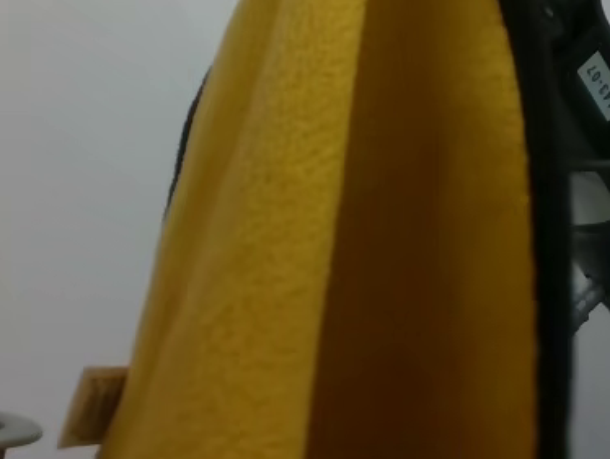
Between the surface at (44, 131) and the surface at (605, 441), the greater distance from the camera belongs to the surface at (605, 441).
The 3D distance between the surface at (124, 48) and the surface at (13, 106) comes to 11.4 cm.
Of the surface at (124, 48) and the surface at (13, 106), nearest the camera position is the surface at (13, 106).
The surface at (80, 84) appears at a camera distance of 64.0 cm.
The distance between the lens and the surface at (90, 87) is 64.9 cm.
